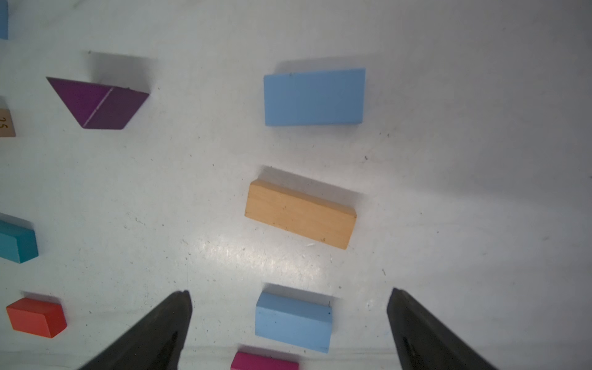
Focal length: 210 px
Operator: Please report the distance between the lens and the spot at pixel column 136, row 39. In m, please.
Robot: That's 0.155m.
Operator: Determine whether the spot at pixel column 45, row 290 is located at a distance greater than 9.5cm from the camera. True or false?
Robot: True.
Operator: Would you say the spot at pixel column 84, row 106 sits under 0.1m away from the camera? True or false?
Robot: False.
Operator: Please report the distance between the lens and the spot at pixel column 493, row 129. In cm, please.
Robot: 12.5cm, roughly.
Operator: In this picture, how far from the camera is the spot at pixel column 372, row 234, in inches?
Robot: Roughly 6.0in from the viewpoint.
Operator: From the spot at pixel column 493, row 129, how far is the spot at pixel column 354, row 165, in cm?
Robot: About 8.2cm.
